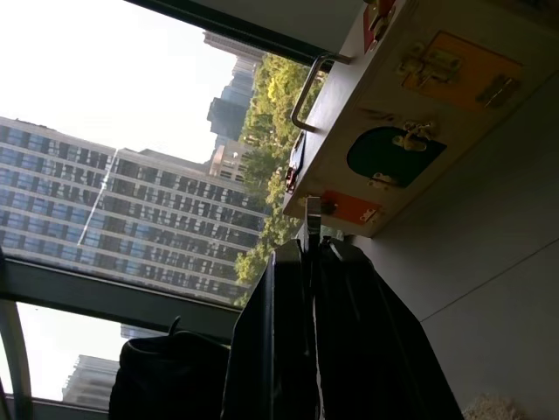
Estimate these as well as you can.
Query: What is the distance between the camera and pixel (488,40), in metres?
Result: Looks like 0.23 m.
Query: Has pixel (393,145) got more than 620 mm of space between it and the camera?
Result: no
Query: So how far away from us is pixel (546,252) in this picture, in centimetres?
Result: Somewhere near 23 cm.
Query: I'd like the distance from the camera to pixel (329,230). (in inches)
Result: Maybe 21 in.
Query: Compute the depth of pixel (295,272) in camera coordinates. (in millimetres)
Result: Maybe 75 mm.
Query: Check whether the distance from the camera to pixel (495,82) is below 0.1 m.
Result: no
